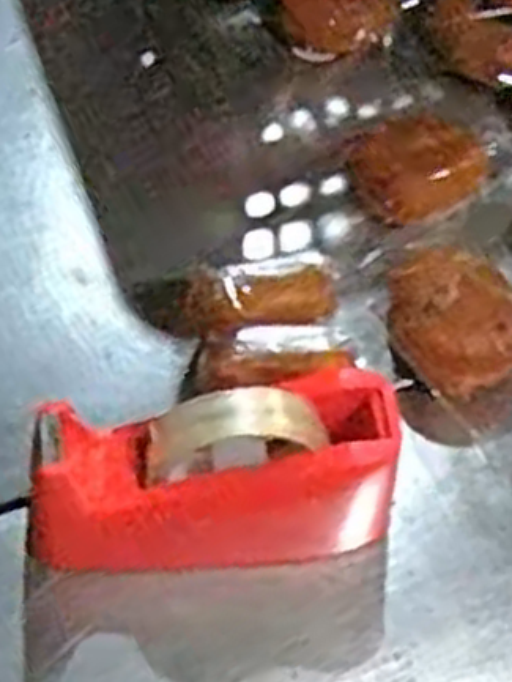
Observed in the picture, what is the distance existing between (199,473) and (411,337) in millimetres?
181

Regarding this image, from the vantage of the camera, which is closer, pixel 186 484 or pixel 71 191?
pixel 186 484

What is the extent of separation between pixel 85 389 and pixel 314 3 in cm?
35.2

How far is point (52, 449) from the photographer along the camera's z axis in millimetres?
600

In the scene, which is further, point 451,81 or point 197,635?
point 451,81

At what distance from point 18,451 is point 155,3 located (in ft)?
1.18

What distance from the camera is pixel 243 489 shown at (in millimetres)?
627

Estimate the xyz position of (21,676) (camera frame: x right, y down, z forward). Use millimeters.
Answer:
(-126, 180, 650)

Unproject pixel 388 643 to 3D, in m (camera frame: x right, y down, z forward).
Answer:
(0.075, 0.168, 0.662)

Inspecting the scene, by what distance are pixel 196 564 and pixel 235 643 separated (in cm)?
5.1

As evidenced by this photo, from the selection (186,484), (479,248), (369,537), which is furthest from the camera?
(479,248)

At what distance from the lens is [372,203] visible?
789mm

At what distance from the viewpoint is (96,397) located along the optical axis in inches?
28.73

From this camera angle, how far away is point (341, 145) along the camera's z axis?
0.84 metres

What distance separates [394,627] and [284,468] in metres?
0.12

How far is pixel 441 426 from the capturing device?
0.73m

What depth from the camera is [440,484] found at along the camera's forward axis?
2.351 ft

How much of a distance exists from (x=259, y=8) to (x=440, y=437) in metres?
0.36

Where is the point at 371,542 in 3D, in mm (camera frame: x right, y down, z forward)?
(68, 118, 690)

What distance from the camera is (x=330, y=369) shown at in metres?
0.65

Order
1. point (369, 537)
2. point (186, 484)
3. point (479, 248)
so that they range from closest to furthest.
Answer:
point (186, 484), point (369, 537), point (479, 248)

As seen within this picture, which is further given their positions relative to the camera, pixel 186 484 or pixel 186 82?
pixel 186 82

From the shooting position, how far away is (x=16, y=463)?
0.71m
